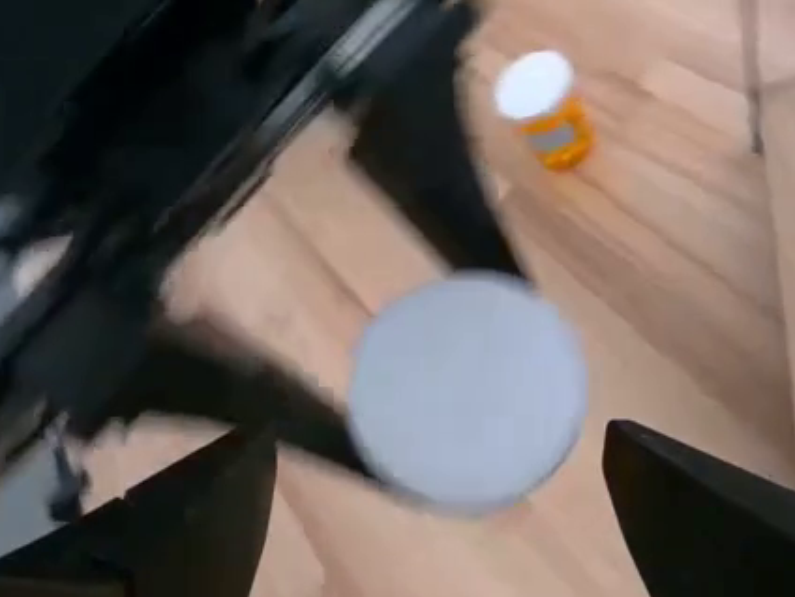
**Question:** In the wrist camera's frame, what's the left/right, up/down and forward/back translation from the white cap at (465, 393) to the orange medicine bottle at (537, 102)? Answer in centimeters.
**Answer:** 7.2 right / 14.6 up / 23.4 forward

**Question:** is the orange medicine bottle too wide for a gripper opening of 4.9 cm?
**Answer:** no

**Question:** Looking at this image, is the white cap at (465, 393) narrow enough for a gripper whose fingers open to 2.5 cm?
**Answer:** no

